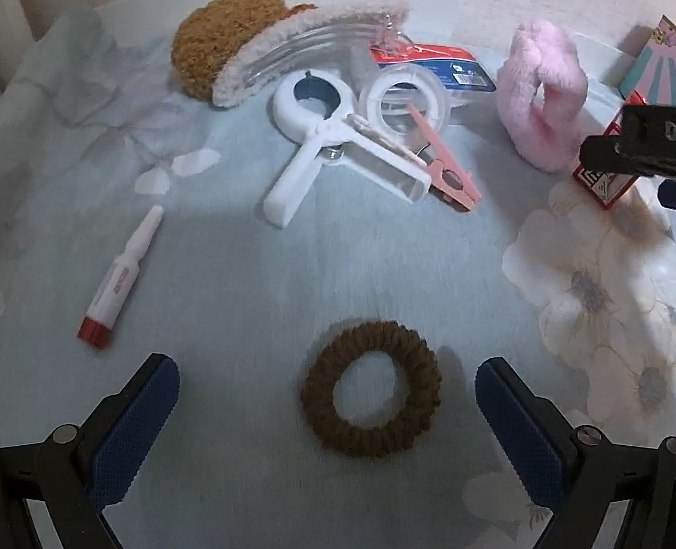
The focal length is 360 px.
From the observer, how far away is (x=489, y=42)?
246 mm

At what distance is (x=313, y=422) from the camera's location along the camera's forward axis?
120 millimetres

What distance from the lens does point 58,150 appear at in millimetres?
165

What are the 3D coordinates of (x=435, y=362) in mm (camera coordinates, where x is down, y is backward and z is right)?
(33, -131, 37)

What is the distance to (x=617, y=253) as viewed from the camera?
0.168 metres

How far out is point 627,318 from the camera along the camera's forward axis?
0.149m

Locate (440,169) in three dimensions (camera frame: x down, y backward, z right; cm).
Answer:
(-5.2, -17.0, 5.1)

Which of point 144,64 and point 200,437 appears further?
point 144,64

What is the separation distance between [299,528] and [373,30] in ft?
0.794

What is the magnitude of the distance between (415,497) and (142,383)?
100mm

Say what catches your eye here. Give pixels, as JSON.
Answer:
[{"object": "brown hair tie", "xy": [370, 387]}]

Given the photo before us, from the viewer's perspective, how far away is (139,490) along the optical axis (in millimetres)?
102

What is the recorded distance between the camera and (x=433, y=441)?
12.2 centimetres

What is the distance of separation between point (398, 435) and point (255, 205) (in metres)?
0.114

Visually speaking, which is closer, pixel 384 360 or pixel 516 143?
pixel 384 360

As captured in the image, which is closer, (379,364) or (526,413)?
(526,413)

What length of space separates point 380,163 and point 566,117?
4.57 inches

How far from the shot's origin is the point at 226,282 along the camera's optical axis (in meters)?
0.142
